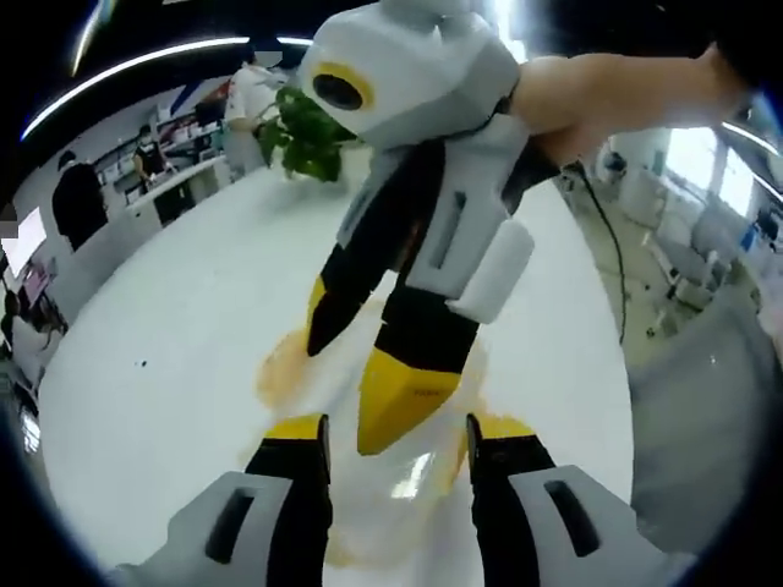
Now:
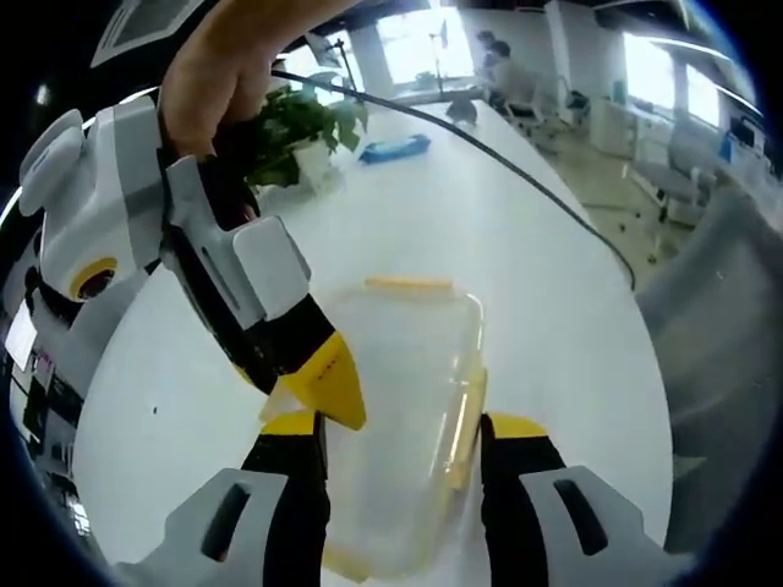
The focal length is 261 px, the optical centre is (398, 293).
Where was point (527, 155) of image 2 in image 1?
[559, 208]
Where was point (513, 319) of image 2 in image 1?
[517, 360]
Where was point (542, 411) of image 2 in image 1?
hidden
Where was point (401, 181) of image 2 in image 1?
hidden
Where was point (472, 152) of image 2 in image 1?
hidden
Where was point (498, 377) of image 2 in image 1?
[494, 409]
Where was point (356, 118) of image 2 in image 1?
hidden
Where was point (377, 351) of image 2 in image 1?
hidden
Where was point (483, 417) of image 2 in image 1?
on the gripper
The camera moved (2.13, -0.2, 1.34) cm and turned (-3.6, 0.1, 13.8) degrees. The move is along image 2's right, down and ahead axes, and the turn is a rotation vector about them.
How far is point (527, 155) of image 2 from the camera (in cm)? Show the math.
Same point in image 1: (559, 208)
Lens distortion: too large to triangulate
Depth by eye ≈ 46.4 cm
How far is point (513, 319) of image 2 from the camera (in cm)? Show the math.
Same point in image 1: (517, 360)
Lens distortion: too large to triangulate
Depth by eye ≈ 21.5 cm
